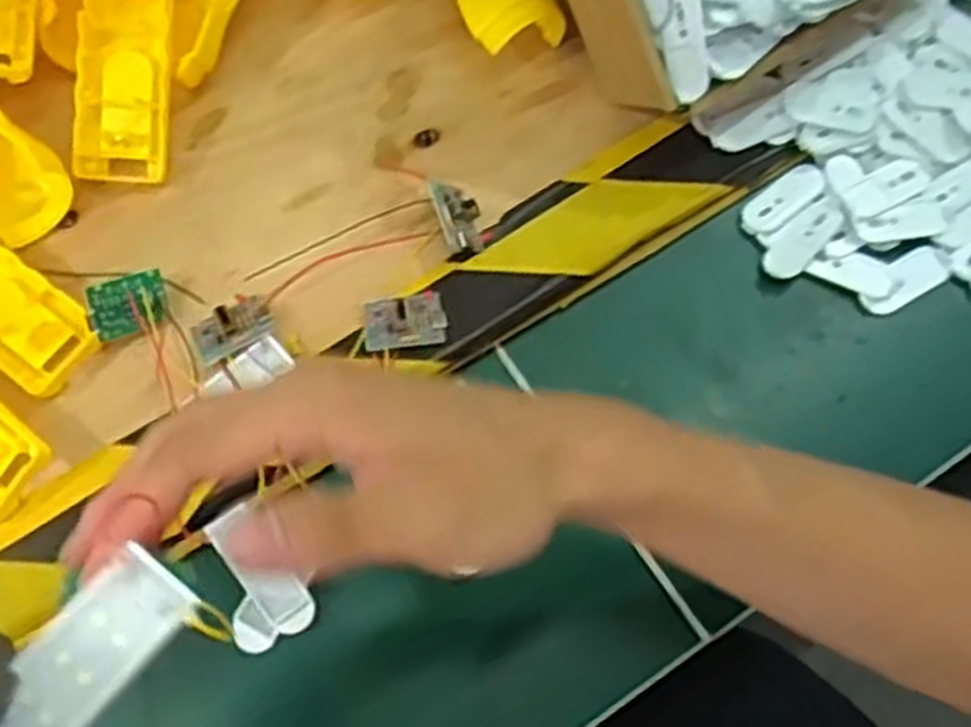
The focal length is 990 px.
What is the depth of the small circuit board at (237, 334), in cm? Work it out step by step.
Endpoints: (195, 347), (268, 306)
Actual size ≈ 3.8 cm
Size in pixels = √((268 - 195)² + (347 - 306)²) = 84 px
Distance from the camera = focal length · actual size / size in pixels = 990 · 3.8 / 84 = 44.8 cm
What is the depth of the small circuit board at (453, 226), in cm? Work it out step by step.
Endpoints: (436, 181), (463, 261)
Actual size ≈ 3.9 cm
Size in pixels = √((463 - 436)² + (261 - 181)²) = 84 px
Distance from the camera = focal length · actual size / size in pixels = 990 · 3.9 / 84 = 46.0 cm
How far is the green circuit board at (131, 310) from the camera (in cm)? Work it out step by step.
Endpoints: (88, 317), (166, 293)
Actual size ≈ 3.6 cm
Size in pixels = √((166 - 88)² + (317 - 293)²) = 82 px
Distance from the camera = focal length · actual size / size in pixels = 990 · 3.6 / 82 = 43.5 cm
